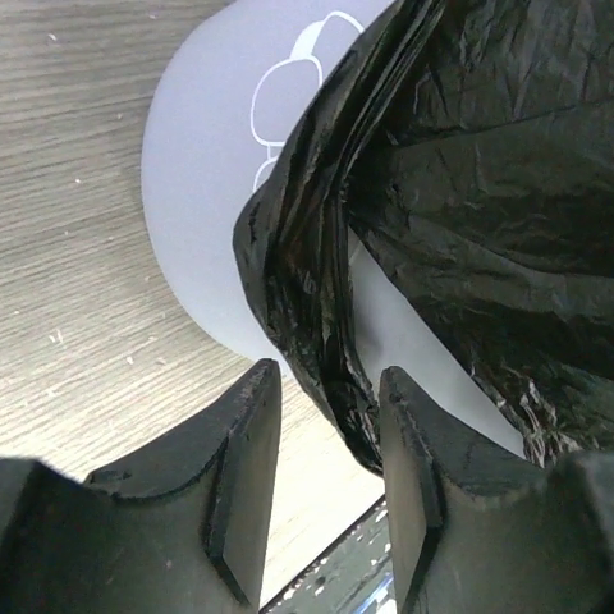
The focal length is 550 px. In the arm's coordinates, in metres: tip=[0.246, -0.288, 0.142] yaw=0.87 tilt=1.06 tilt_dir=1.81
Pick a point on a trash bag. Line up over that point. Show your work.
Trash bag: at (591, 165)
Going straight down, the gripper lands at: (305, 372)
Offset right in the image: about -0.016 m, after correcting for the viewing angle (in raw pixels, the point is right of the landing spot)
Offset up in the image: about 0.045 m
Image right, in the arm's axes = (cos(yaw), sin(yaw)) = (cos(0.87), sin(0.87)) = (0.645, 0.764)
Image up, in the arm's axes = (-sin(yaw), cos(yaw)) = (-0.764, 0.645)
Move = offset right * image right + offset up * image up = -0.016 * (0.645, 0.764) + 0.045 * (-0.764, 0.645) = (-0.045, 0.017) m
Target = tip + move = (0.246, -0.288) + (-0.045, 0.017) = (0.201, -0.271) m
Length of the move = sqrt((-0.045)^2 + 0.017^2) = 0.048 m
Lined up before the move (within 0.02 m)? 0.048 >= 0.02, so no
